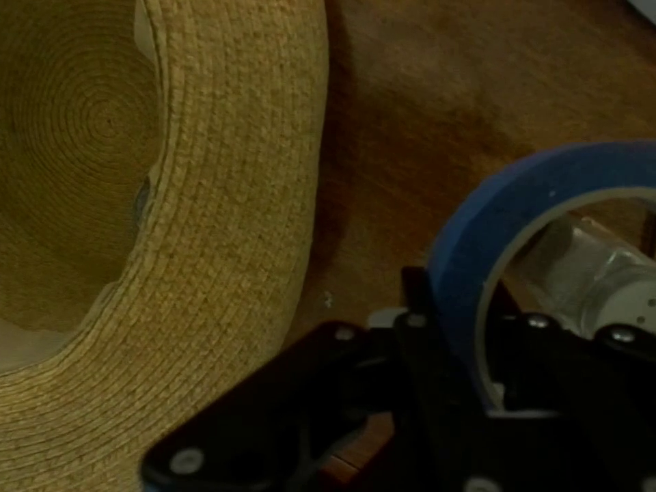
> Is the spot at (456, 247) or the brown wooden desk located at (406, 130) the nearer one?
Should be the spot at (456, 247).
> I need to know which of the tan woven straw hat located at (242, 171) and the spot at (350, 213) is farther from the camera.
The more distant is the spot at (350, 213).
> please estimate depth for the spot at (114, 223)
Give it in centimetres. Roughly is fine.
Estimated at 31 cm.
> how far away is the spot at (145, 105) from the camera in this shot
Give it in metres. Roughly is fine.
About 0.29 m from the camera.
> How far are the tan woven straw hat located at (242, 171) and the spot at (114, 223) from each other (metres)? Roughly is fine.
Around 0.15 m.
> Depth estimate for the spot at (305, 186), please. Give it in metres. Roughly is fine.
Its depth is about 0.20 m.
